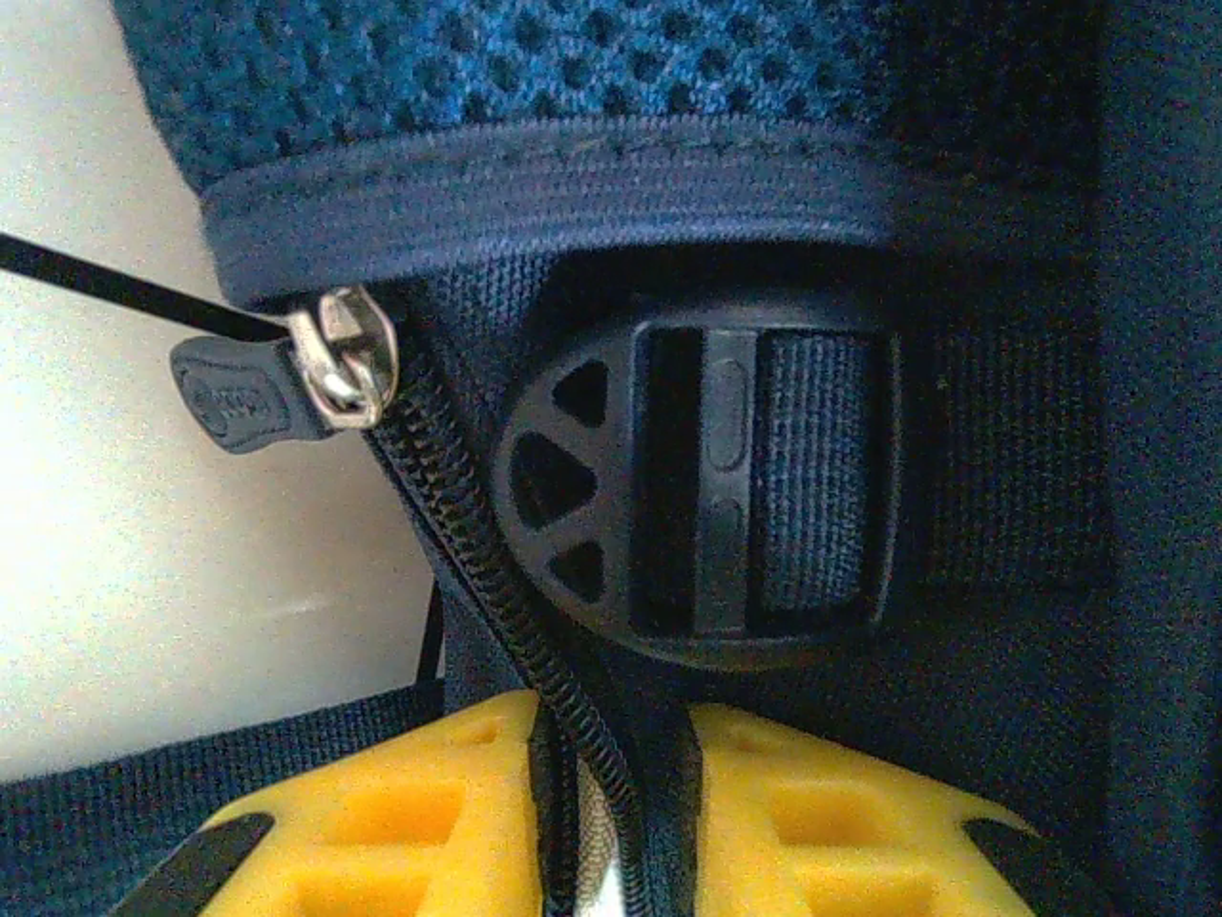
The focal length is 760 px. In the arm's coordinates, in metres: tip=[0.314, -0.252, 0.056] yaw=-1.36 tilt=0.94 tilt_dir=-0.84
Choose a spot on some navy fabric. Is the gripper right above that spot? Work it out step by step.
Navy fabric: pixel (69, 870)
Going straight down, the gripper lands at: (618, 738)
Offset right in the picture ≈ -0.046 m
Offset up in the picture ≈ -0.014 m
Picture right, in the arm's axes = (cos(yaw), sin(yaw)) = (cos(-1.36), sin(-1.36)) = (0.209, -0.978)
Picture up, in the arm's axes = (-sin(yaw), cos(yaw)) = (0.978, 0.209)
Move = offset right × picture right + offset up × picture up = -0.046 × (0.209, -0.978) + (-0.014) × (0.978, 0.209) = (-0.023, 0.042) m
Target = tip + move = (0.314, -0.252) + (-0.023, 0.042) = (0.291, -0.210) m
Distance to move = √((-0.023)² + 0.042²) = 0.048 m
Lined up (within 0.02 m)? 0.048 ≥ 0.02, so no
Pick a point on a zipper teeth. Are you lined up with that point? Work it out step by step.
Zipper teeth: pixel (422, 440)
Going straight down, the gripper lands at: (618, 738)
Offset right in the picture ≈ -0.028 m
Offset up in the picture ≈ 0.038 m
Picture right, in the arm's axes = (cos(yaw), sin(yaw)) = (cos(-1.36), sin(-1.36)) = (0.209, -0.978)
Picture up, in the arm's axes = (-sin(yaw), cos(yaw)) = (0.978, 0.209)
Move = offset right × picture right + offset up × picture up = -0.028 × (0.209, -0.978) + 0.038 × (0.978, 0.209) = (0.031, 0.035) m
Target = tip + move = (0.314, -0.252) + (0.031, 0.035) = (0.345, -0.217) m
Distance to move = √(0.031² + 0.035²) = 0.047 m
Lined up (within 0.02 m)? 0.047 ≥ 0.02, so no
